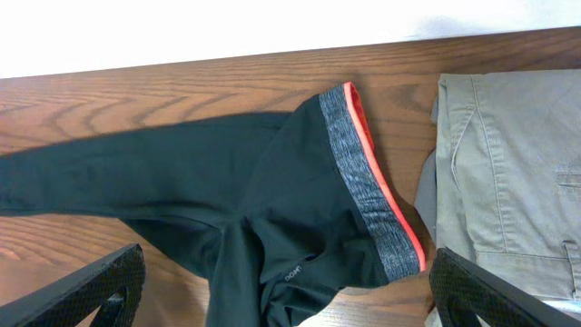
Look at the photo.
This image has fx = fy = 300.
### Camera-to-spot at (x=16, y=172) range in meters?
Roughly 0.558 m from the viewpoint.

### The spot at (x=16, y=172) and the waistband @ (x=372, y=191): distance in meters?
Looks like 0.654 m.

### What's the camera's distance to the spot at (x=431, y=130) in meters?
Somewhere near 0.374 m.

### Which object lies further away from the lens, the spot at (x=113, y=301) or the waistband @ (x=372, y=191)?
The waistband @ (x=372, y=191) is more distant.

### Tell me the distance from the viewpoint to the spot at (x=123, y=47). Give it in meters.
0.475 m.

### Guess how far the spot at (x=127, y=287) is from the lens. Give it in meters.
That's 0.086 m.

